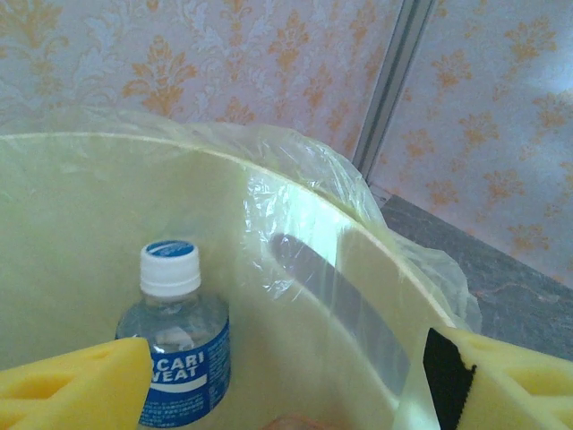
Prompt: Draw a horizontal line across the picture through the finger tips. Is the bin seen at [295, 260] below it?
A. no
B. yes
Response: A

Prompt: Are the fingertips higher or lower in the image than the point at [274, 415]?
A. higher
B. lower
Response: A

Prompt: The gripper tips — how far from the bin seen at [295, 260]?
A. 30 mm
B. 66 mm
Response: B

